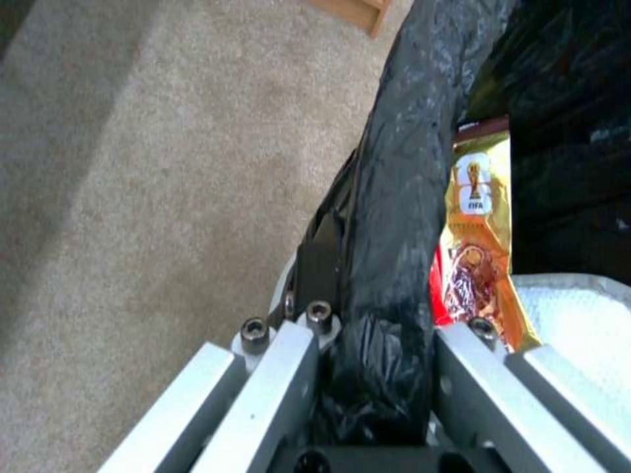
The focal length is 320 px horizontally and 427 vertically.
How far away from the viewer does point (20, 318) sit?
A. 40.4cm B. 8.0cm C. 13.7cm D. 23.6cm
A
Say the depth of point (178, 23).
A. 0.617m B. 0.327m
A
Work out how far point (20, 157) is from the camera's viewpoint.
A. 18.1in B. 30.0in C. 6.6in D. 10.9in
A
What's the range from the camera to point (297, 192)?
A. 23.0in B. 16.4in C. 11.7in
A
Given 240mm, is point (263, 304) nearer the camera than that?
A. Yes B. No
B
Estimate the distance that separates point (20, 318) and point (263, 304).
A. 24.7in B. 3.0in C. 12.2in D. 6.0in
C
